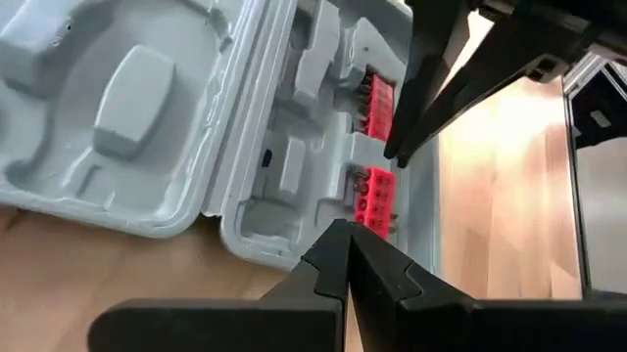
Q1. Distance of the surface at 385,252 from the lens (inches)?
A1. 3.2 in.

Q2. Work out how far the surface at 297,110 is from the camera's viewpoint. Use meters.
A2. 0.175 m.

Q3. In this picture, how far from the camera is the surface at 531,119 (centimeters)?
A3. 35.3 cm.

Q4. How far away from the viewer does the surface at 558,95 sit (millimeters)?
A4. 420 mm.

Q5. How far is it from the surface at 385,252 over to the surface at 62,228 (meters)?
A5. 0.116 m.

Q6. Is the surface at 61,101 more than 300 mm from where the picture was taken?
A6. No.

